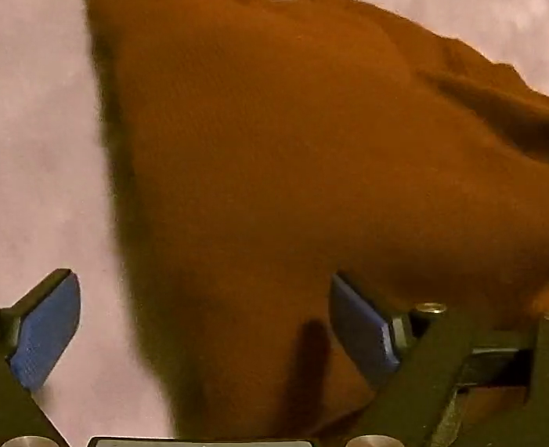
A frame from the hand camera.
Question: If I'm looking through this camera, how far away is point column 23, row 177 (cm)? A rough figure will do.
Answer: about 24 cm

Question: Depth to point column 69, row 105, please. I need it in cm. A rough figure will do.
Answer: about 27 cm

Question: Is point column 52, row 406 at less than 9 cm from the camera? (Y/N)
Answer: N

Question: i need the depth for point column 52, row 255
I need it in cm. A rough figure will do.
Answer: about 22 cm

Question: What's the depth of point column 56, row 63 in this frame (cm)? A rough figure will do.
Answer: about 28 cm

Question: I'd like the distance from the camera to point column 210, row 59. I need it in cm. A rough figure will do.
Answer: about 23 cm

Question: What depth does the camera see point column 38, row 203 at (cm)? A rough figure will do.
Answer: about 23 cm

